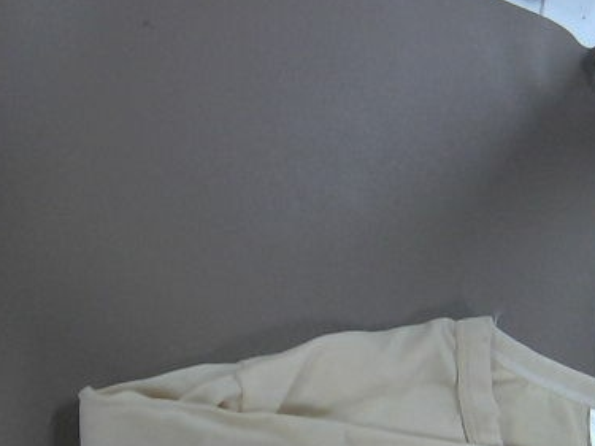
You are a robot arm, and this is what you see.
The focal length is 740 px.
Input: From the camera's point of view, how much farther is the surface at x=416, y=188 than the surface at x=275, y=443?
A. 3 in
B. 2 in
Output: A.
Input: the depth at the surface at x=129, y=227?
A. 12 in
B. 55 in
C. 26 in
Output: A.
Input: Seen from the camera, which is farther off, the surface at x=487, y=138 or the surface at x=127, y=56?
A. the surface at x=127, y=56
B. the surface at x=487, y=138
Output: B.
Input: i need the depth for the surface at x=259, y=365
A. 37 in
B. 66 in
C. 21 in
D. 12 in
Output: D.
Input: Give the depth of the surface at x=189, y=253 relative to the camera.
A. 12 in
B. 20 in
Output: A.
